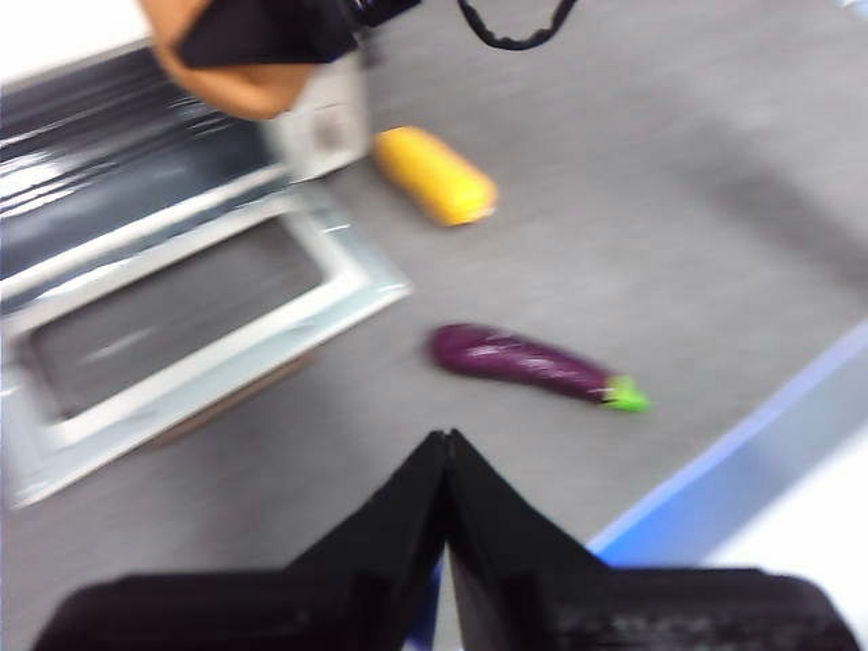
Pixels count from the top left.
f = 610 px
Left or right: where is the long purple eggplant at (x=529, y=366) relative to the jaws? right
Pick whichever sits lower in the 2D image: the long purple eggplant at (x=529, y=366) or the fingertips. the fingertips
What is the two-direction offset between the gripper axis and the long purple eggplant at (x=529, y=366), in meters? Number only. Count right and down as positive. [0.06, 0.12]
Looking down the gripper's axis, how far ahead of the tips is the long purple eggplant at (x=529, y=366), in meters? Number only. 0.32
